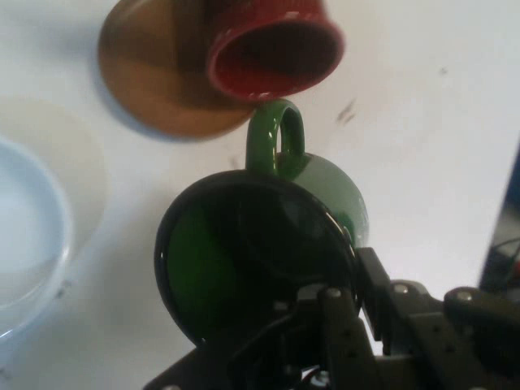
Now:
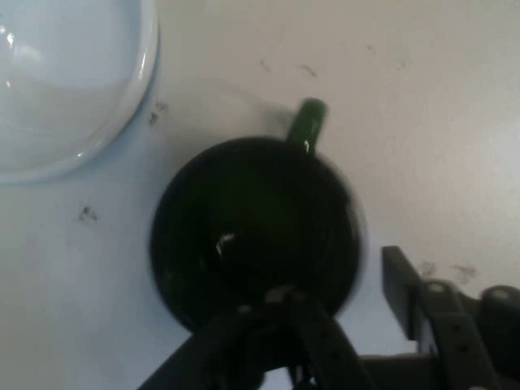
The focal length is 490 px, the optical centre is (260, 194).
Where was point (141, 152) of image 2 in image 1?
[53, 319]
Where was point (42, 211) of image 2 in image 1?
out of view
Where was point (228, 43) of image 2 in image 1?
[125, 234]
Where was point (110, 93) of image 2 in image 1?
[30, 274]
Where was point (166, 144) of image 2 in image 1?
[74, 311]
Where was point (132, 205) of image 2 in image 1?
[43, 363]
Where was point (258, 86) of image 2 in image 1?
[147, 264]
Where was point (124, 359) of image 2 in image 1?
out of view
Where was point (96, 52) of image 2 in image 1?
[20, 243]
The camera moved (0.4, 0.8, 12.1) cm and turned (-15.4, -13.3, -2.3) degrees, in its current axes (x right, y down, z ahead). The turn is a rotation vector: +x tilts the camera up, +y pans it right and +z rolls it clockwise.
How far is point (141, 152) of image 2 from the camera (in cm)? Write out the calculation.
In image 1: (53, 319)
Lens distortion: small
Corrected for the turn = (53, 319) rotated by (15.4, 13.3, 2.3) degrees = (180, 175)
Parallax in x = 180 − 141 = 39 px
Pixels from centre = 180 − 260 = -80 px
Depth = (focal length × move right − pixels from centre × move ahead) / parallax = (490 × 0.4 − (-80) × 12.1) / 39 = (196 − (-968)) / 39 = 1164 / 39 = 29.8 cm
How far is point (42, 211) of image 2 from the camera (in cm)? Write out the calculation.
In image 1: out of view, so can't triangulate
Estimated depth ≈ 30.1 cm
